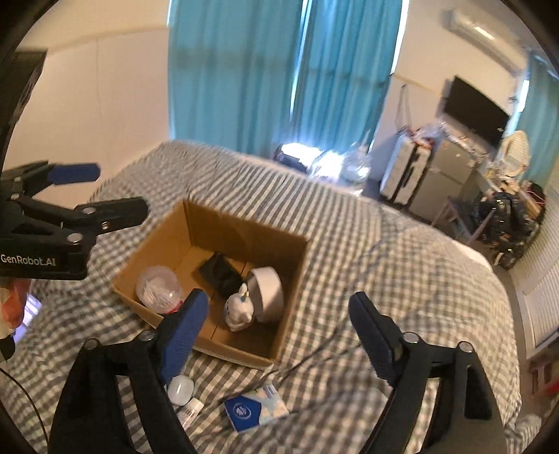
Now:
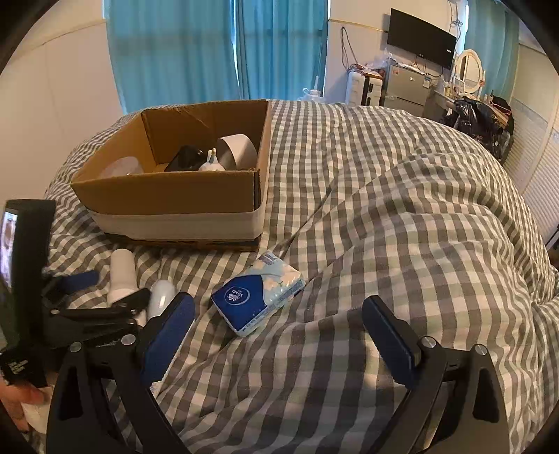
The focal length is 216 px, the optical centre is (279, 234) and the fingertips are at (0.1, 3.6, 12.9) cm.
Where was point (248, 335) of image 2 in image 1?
[243, 433]
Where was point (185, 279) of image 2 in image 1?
[205, 378]
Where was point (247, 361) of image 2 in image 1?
[239, 451]
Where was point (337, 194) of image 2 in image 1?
[338, 342]
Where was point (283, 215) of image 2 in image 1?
[291, 347]
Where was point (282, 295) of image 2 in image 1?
[271, 420]
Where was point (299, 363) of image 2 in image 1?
out of view
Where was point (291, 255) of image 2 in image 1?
[285, 388]
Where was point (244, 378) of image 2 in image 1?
out of view
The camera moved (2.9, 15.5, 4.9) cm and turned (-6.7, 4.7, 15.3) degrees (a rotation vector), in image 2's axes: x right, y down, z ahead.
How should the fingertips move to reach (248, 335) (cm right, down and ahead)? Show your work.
Match in image 1: (243, 433)
Lens distortion: too large to triangulate
Depth by eye ≈ 16.2 cm
Right of the camera ≈ -2.5 cm
Down from the camera ≈ 8.2 cm
From the fingertips = (right, down, depth) - fingertips = (-2.5, 8.2, 16.2) - (0.1, 3.6, 12.9) = (-2.6, 4.6, 3.3) cm
Would the fingertips close on that exact spot? no
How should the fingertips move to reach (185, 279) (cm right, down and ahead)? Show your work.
Match in image 1: (205, 378)
Lens distortion: too large to triangulate
Depth by eye ≈ 21.5 cm
Right of the camera ≈ -10.2 cm
Down from the camera ≈ 4.9 cm
From the fingertips = (right, down, depth) - fingertips = (-10.2, 4.9, 21.5) - (0.1, 3.6, 12.9) = (-10.3, 1.3, 8.6) cm
Would the fingertips close on that exact spot? no
